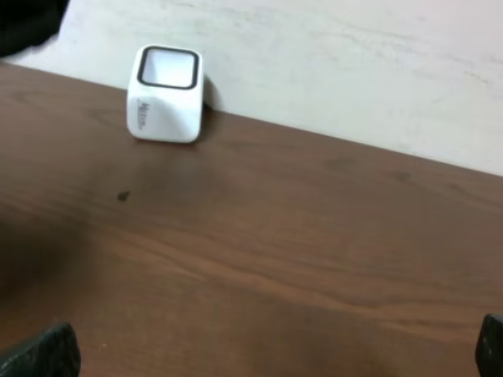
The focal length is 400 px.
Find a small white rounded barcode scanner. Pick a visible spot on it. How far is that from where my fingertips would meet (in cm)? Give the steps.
Where the fingertips would meet: pixel (269, 356), depth ≈ 9.5 cm
Small white rounded barcode scanner: pixel (167, 76), depth ≈ 49.3 cm
Ahead = object depth − fingertip depth = 49.3 − 9.5 = 39.8 cm
Right of the fingertips ≈ -12.9 cm
Down from the fingertips ≈ -20.1 cm
Straight-line distance = √(ahead² + right² + down²) = √(39.8² + (-12.9)² + (-20.1)²) = 46.4 cm
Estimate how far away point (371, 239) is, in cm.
39.4
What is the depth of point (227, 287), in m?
0.313
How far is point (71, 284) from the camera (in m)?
0.291
